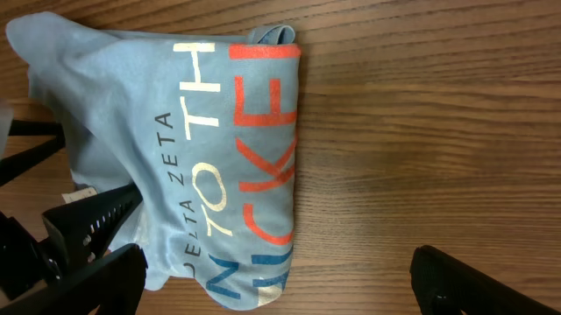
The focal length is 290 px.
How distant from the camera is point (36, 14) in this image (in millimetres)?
212

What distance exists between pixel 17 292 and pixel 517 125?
1.150 ft

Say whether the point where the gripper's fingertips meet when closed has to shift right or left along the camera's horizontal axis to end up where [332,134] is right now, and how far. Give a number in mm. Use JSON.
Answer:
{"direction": "right", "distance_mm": 43}

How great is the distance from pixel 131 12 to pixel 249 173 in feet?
0.51

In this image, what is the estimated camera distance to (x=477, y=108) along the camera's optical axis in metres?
0.20

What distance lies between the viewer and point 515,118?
0.647ft

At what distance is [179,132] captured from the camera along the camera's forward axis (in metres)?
0.20

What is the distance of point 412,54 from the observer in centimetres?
19.4

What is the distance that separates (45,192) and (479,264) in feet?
1.41

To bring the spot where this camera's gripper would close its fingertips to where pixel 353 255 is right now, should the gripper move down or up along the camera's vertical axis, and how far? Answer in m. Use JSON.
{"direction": "down", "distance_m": 0.057}

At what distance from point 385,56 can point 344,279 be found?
0.667 feet

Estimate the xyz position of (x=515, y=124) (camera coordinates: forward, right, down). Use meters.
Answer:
(0.199, 0.168, -0.022)

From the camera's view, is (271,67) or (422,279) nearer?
(422,279)

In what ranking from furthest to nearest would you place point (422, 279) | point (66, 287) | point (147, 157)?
point (147, 157) > point (422, 279) > point (66, 287)

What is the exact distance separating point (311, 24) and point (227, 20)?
6.2 centimetres

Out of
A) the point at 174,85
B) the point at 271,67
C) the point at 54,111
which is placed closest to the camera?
the point at 271,67

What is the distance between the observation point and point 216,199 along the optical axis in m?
0.21

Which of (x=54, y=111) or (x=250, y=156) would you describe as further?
(x=54, y=111)

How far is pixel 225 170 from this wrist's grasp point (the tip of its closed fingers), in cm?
11.5

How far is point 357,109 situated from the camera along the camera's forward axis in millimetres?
214

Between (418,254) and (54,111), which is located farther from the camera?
(54,111)

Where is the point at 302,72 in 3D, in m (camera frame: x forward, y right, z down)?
(0.211, 0.019, -0.063)

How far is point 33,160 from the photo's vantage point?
0.793 ft

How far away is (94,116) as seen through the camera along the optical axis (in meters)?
0.21

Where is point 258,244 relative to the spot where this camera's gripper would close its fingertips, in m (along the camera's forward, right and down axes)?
(0.122, -0.015, 0.033)

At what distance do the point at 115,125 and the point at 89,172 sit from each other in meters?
0.07

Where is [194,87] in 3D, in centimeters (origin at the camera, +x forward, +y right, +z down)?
(18.7, -5.5, -4.5)
